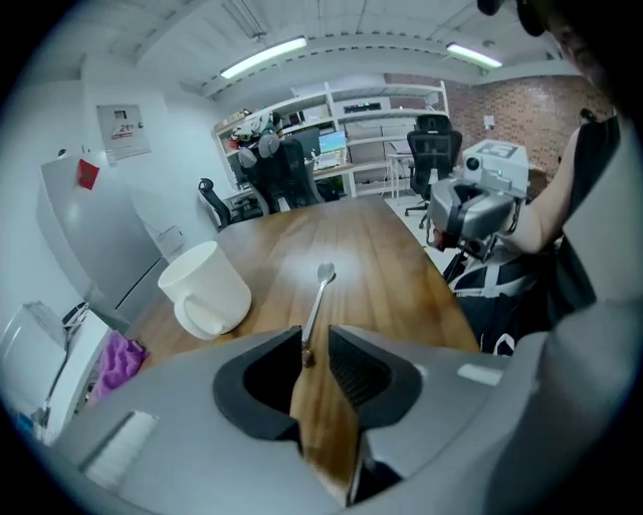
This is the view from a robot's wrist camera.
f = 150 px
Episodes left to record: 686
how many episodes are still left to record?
There are 686 episodes left to record.
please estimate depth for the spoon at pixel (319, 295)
about 183mm
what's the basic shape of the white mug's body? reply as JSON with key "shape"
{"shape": "cylinder"}
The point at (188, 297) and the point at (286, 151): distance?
about 1060mm
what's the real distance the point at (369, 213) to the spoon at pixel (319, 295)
about 252mm
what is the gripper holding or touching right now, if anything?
The end of a spoon's handle is between the open jaws, but it's not clear if it is actually gripped.
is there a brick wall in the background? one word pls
Yes
